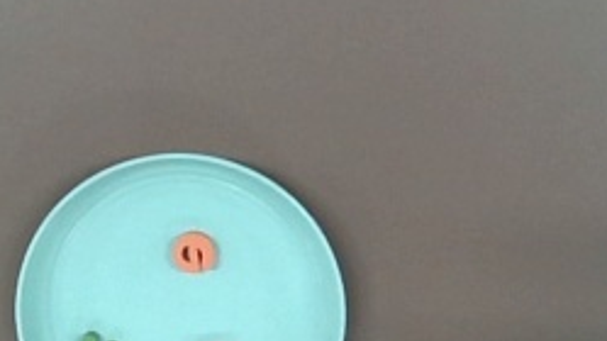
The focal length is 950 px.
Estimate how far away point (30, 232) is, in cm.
58.9
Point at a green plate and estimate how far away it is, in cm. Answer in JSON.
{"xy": [130, 252], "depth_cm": 58.1}
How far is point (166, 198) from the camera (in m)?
0.57
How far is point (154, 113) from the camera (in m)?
0.57
